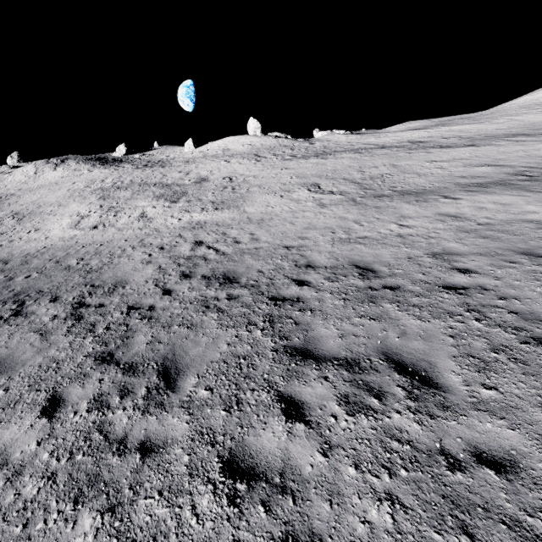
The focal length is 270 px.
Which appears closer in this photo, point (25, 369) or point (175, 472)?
point (175, 472)

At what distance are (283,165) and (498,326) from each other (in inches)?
1051

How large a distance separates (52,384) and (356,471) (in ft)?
18.1

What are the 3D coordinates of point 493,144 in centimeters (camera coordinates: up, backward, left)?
(1050, -2248, -1844)

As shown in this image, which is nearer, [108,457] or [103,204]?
[108,457]

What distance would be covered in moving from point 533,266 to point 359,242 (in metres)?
4.68

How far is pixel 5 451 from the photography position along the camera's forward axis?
3932mm

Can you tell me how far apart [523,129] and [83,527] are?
4027 centimetres

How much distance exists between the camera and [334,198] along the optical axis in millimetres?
16250

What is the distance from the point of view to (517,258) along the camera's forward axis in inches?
277

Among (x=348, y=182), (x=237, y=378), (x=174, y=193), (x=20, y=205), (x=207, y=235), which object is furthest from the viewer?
(x=20, y=205)

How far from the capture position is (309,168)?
81.3ft

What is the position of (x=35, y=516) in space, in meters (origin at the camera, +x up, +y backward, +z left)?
(-2.79, -3.09, 2.68)

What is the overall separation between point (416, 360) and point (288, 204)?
1361 centimetres

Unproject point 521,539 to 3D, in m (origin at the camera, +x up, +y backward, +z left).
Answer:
(-2.33, -2.35, -2.17)

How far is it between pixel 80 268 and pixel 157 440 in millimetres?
10987

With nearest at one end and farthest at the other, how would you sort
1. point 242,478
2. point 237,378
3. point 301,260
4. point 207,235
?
point 242,478 < point 237,378 < point 301,260 < point 207,235

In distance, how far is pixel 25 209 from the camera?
2791cm

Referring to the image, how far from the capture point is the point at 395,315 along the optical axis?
559 centimetres

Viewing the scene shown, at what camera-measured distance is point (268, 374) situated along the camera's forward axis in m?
4.57

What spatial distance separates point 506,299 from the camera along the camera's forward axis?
217 inches

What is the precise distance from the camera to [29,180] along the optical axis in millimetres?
43969

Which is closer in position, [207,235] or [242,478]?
[242,478]
